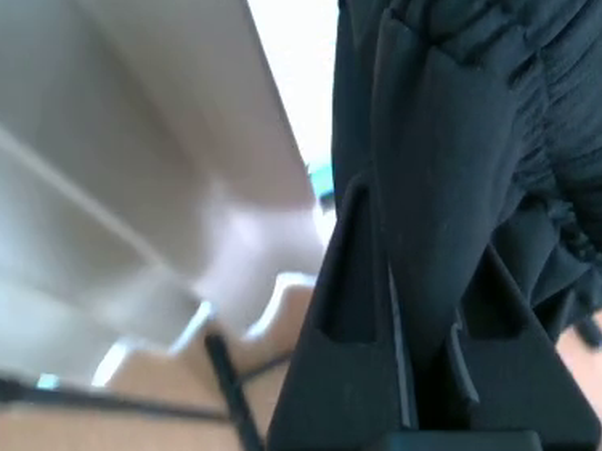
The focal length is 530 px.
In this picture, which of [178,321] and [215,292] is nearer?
[215,292]

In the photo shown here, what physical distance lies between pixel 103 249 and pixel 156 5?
1.348 ft

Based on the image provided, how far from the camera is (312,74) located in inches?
23.46

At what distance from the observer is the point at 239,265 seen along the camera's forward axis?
1.010 m

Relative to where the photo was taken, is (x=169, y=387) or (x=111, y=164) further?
(x=169, y=387)

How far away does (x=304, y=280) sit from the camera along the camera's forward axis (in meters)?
1.239

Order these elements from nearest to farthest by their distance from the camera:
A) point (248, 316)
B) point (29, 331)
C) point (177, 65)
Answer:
point (177, 65) < point (29, 331) < point (248, 316)

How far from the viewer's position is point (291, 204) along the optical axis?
0.865 m

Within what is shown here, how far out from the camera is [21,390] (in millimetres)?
469

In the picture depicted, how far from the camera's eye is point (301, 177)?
30.80 inches

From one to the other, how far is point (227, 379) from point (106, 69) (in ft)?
2.774

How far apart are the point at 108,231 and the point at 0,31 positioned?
35.9 cm

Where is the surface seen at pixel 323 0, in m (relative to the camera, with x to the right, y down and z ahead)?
(0.022, -0.219, 0.502)

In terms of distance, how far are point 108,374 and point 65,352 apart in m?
0.207

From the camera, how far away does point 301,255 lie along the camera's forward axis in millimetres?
1087

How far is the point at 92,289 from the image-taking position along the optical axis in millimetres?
872

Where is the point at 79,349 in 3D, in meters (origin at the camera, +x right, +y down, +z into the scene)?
(-0.443, 0.249, 1.126)

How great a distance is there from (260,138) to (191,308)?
2.093 feet

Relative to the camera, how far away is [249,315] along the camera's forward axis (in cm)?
118.3

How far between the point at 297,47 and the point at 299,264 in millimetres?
642

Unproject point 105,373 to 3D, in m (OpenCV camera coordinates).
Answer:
(-0.442, 0.336, 1.267)

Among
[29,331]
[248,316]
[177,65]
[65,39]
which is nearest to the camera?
[65,39]

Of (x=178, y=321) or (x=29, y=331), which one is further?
(x=178, y=321)
